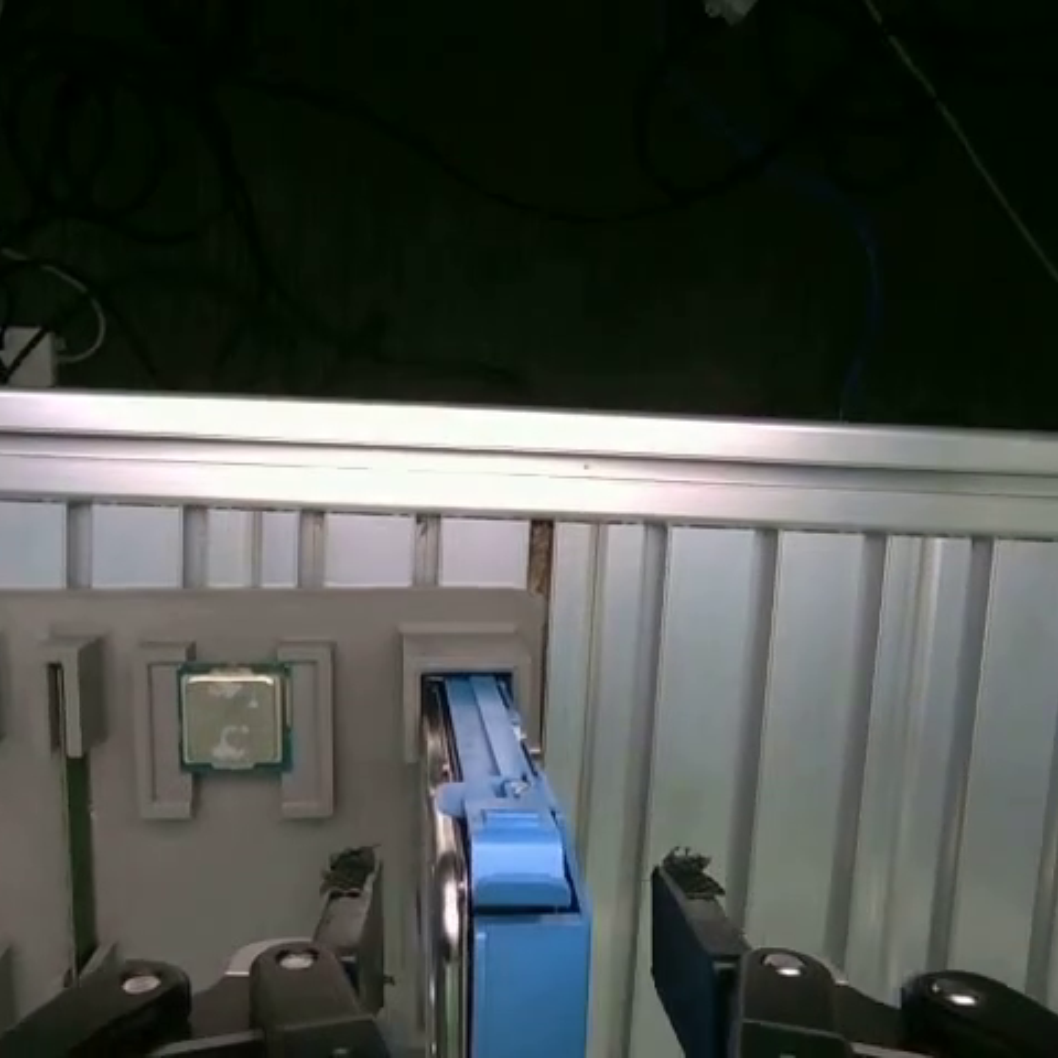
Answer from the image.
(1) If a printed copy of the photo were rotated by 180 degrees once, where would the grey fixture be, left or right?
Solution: right
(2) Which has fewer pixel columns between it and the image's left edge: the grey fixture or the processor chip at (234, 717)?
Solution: the grey fixture
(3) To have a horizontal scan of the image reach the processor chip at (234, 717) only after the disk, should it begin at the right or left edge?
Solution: right
